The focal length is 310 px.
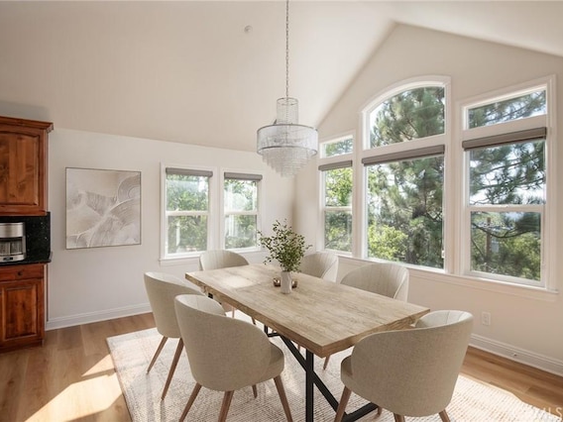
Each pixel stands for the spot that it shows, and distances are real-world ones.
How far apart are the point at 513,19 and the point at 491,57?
2.39 feet

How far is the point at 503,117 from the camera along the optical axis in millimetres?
2990

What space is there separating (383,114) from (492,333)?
2.78 m

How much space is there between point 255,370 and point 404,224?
2871 millimetres

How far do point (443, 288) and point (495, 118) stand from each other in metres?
1.81

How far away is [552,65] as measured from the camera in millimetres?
2660

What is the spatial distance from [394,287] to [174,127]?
10.9 feet

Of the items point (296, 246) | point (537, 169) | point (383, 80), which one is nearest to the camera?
point (296, 246)

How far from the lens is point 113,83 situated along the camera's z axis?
11.1ft

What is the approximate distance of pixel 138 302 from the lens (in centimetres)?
405

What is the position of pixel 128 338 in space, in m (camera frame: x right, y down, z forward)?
(-1.62, 1.35, 3.26)

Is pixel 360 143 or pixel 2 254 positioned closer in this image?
pixel 2 254

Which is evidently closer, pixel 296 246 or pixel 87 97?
pixel 296 246

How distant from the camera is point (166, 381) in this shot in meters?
2.33

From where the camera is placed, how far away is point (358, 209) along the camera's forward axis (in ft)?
14.2

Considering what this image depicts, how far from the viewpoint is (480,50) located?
311 centimetres

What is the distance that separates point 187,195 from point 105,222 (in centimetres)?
113

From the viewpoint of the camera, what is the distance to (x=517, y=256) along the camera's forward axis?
293cm

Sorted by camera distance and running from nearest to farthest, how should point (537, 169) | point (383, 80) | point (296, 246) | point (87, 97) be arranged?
point (296, 246) < point (537, 169) < point (87, 97) < point (383, 80)

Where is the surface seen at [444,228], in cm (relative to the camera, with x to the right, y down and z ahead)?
(180, 19, 344)

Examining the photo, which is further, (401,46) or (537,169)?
(401,46)

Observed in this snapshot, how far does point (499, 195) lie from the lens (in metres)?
3.04

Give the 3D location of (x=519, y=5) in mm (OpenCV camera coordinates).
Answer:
(1654, -1428, 2175)
